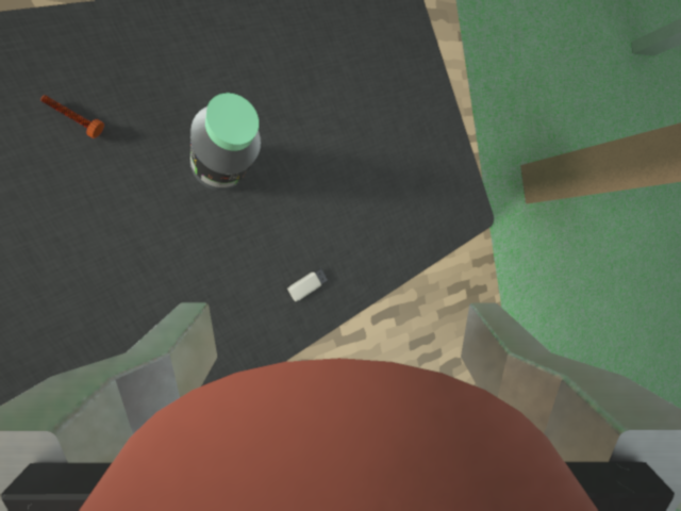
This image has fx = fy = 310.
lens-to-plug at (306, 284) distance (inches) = 12
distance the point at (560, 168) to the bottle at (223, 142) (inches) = 67
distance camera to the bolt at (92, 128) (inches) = 9
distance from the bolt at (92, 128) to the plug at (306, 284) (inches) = 8
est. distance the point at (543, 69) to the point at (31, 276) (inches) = 88
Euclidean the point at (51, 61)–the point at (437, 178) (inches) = 15
